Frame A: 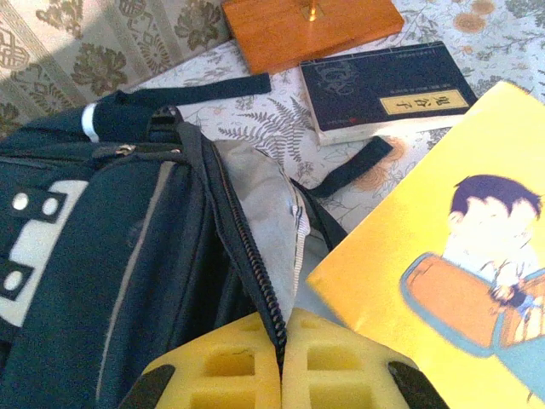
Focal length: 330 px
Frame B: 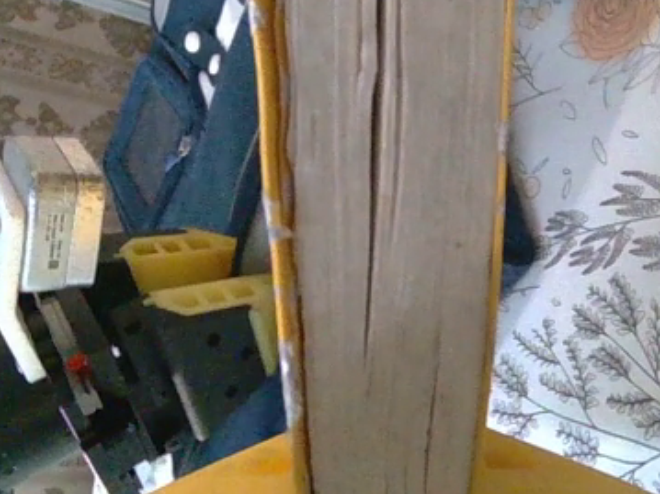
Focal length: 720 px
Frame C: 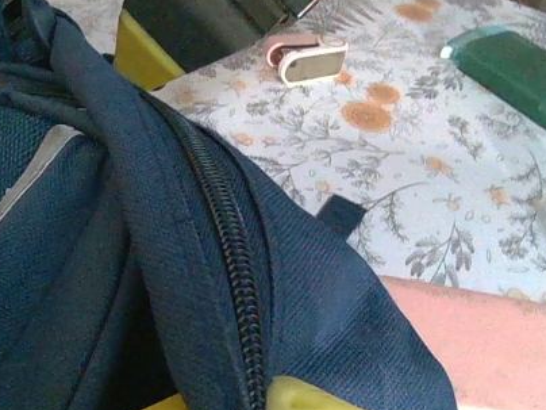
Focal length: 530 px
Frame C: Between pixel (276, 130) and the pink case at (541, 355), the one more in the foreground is the pink case at (541, 355).
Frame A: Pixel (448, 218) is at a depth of 6.7 inches.
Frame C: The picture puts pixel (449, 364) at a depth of 9.4 inches.
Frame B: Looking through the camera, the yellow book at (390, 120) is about 2.3 inches away.
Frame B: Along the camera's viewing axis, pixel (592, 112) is 10.4 inches out.
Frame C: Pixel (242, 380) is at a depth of 2.8 inches.
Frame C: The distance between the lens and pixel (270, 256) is 3.8 inches.
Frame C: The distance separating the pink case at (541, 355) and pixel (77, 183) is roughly 8.8 inches.
